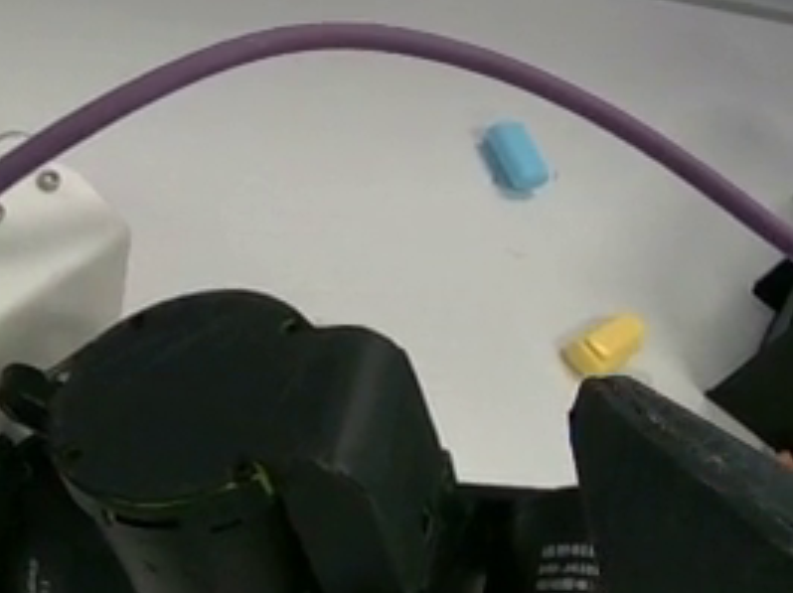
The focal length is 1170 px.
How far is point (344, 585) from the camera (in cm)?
22.6
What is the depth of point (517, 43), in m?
0.739
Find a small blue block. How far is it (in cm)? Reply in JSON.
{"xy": [517, 162], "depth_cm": 64.1}
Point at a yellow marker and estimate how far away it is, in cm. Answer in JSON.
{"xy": [609, 344], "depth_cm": 58.2}
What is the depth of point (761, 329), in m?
0.660
